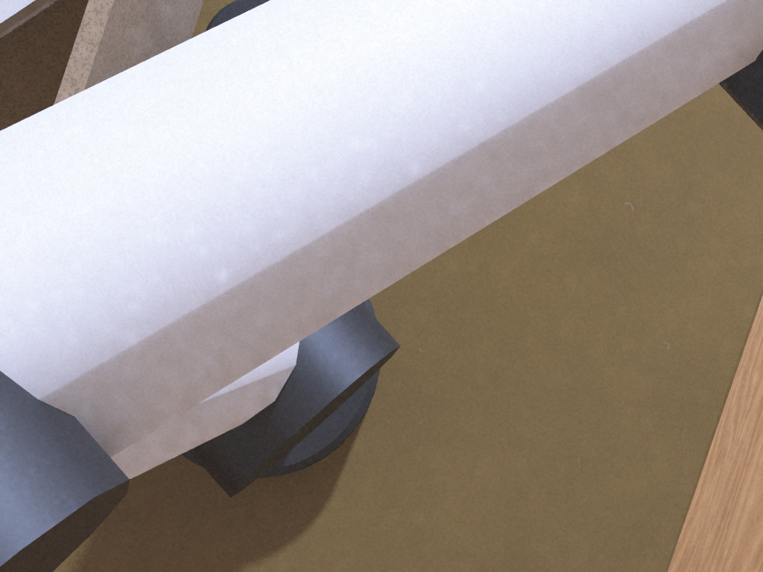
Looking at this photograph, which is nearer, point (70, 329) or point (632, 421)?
point (70, 329)

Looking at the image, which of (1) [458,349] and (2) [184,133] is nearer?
(2) [184,133]

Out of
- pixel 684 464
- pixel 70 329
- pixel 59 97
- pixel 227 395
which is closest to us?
pixel 70 329

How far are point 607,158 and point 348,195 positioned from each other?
1.967 ft

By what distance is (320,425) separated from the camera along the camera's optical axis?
94.0cm

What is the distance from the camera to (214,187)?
1.295 feet

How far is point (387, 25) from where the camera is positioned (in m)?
0.429

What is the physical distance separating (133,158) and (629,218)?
0.633 m

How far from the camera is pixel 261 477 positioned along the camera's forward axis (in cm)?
94.0

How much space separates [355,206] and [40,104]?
0.616 meters

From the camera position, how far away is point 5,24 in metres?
0.926

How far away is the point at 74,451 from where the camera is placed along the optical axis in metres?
0.365

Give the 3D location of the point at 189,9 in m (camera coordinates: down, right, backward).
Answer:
(-0.160, -0.111, -0.966)

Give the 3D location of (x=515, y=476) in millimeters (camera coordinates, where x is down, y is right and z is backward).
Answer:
(111, 78, -972)

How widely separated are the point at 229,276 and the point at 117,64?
0.451 meters

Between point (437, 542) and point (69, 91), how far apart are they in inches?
14.01

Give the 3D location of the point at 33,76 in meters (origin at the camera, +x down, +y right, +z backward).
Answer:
(-0.125, -0.208, -0.993)

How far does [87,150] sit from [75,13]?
631 mm

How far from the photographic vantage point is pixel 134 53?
0.855m

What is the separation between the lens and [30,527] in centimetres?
34.0

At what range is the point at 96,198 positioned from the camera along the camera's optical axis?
38.3 cm

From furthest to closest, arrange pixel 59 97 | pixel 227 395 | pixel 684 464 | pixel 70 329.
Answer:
pixel 684 464 → pixel 59 97 → pixel 227 395 → pixel 70 329

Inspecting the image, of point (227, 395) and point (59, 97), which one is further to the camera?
point (59, 97)
